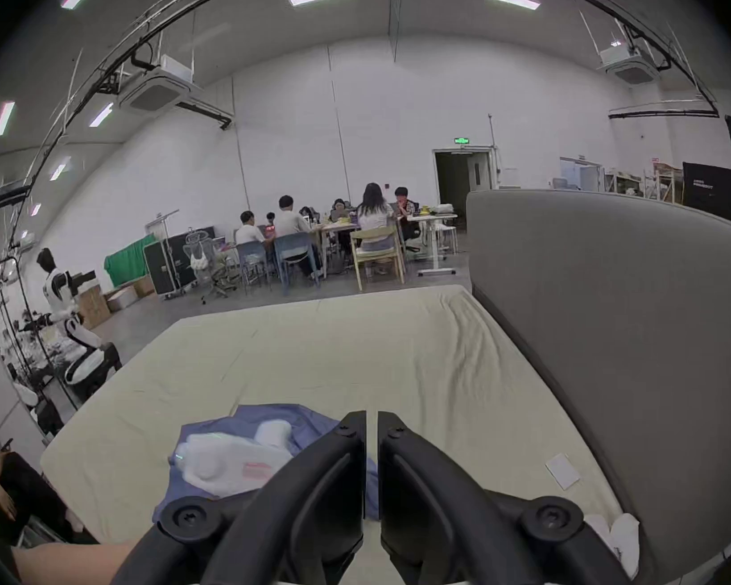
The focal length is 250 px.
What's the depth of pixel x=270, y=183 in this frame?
5.75 meters
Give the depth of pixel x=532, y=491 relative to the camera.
0.31 meters
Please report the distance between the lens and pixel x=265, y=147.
5.42 meters
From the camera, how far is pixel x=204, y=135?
5.24 meters
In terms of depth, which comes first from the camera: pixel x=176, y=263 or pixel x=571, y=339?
Pixel x=571, y=339
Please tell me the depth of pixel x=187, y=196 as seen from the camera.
5.85 meters
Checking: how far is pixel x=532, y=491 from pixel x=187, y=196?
8.39 meters
